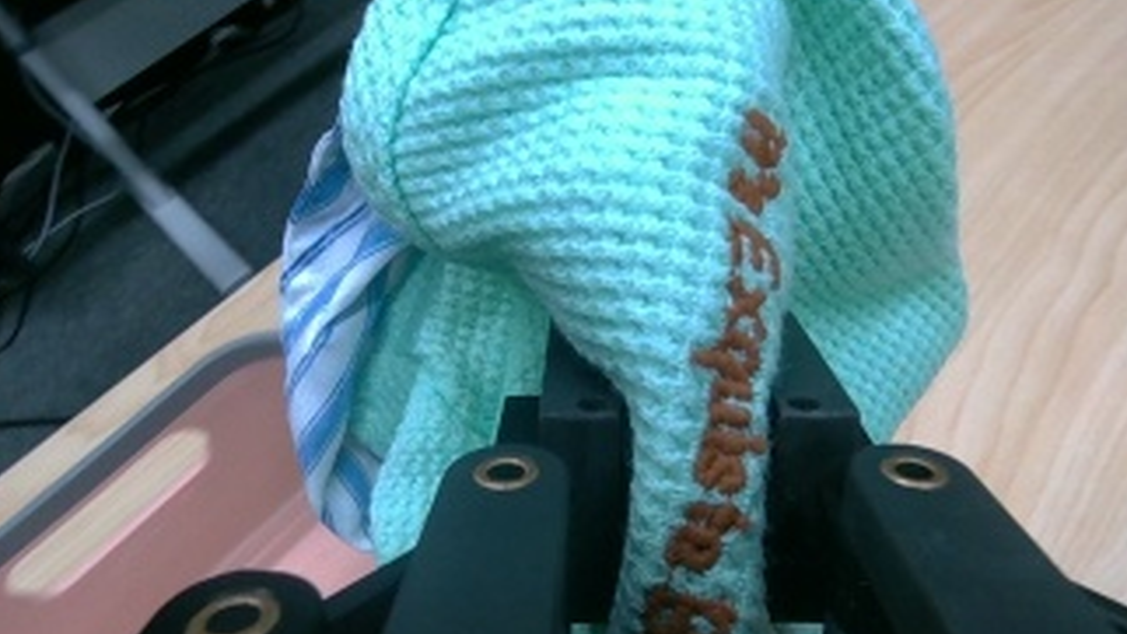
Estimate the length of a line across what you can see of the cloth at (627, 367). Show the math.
Real span ≈ 11.2 cm
Edges: (288, 367), (939, 367)
Apparent span = 939 - 288 = 651 px
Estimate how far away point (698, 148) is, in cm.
8.1
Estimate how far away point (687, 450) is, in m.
0.081
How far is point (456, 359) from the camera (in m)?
0.120
